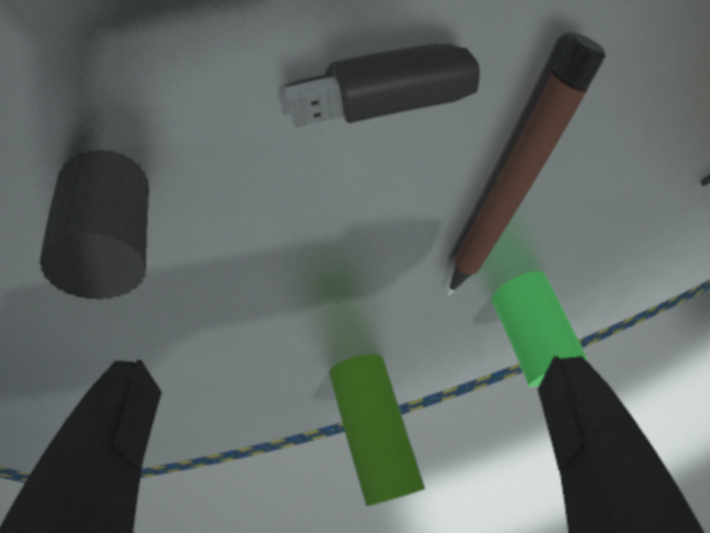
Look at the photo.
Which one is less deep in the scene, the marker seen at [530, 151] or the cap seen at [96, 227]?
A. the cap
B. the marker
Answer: A. the cap
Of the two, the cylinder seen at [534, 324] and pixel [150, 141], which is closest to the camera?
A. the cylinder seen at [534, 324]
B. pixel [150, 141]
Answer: B. pixel [150, 141]
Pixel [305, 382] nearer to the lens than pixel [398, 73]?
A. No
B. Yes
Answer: A. No
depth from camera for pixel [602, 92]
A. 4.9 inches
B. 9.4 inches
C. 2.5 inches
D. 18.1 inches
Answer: A. 4.9 inches
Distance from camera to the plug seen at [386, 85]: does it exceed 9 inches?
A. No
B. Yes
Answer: A. No
